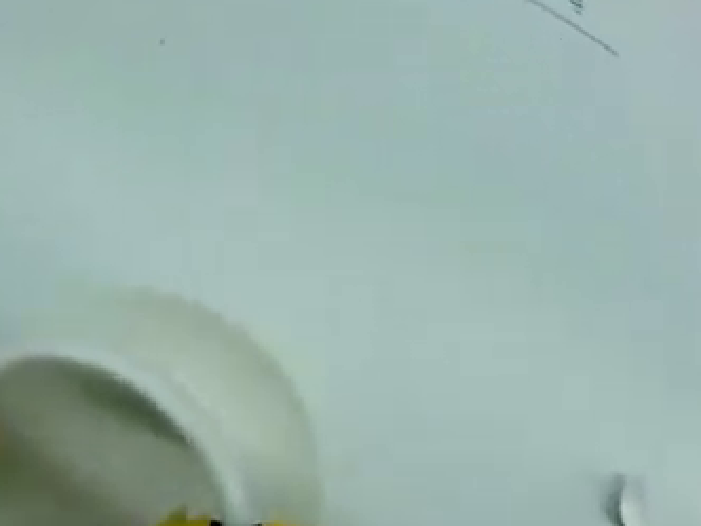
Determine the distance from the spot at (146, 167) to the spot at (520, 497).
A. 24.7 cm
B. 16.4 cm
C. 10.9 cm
A

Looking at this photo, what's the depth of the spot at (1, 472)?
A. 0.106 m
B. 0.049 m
A

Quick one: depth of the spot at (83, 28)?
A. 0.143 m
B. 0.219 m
B

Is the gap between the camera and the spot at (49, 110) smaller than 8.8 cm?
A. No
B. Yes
A

